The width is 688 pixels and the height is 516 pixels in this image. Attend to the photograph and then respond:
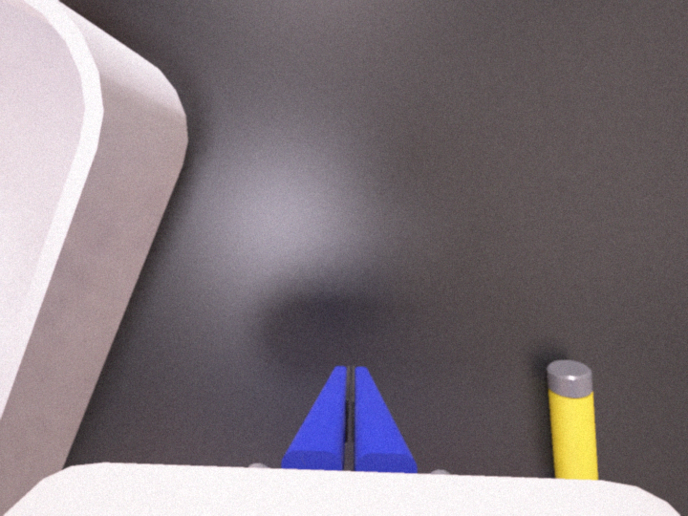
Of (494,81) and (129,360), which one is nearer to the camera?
(494,81)

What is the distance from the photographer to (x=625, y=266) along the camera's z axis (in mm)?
172

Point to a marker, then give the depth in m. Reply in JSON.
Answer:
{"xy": [572, 420], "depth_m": 0.167}

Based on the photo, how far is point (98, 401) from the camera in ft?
0.605

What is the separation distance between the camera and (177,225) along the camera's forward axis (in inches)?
6.68

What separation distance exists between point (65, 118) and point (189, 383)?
0.130 meters

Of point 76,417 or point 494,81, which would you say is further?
point 76,417

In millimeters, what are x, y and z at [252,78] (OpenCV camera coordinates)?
(-39, -76, 159)

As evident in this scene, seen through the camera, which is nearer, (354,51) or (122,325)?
(354,51)

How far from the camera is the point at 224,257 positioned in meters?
0.172

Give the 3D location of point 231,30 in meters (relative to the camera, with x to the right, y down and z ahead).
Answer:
(-0.047, -0.095, 0.156)

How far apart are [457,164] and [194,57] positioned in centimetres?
12.1

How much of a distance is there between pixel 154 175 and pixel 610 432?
242mm

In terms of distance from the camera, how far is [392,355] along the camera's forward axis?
18.0 centimetres

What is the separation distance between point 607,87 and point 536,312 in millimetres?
102

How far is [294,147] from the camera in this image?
16.4 centimetres

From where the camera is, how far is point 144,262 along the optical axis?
0.566 ft

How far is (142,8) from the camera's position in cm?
15.5
